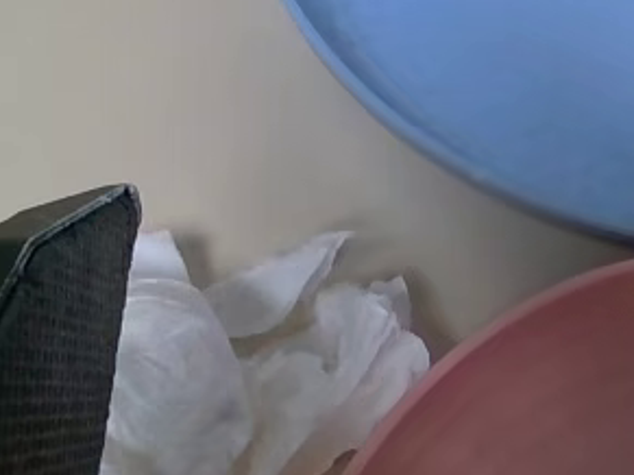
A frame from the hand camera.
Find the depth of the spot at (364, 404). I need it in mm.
approximately 151 mm
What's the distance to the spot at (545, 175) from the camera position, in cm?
approximately 18.6 cm
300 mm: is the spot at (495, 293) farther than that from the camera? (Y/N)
N
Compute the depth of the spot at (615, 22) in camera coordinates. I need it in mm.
approximately 213 mm
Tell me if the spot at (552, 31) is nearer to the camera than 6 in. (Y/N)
N
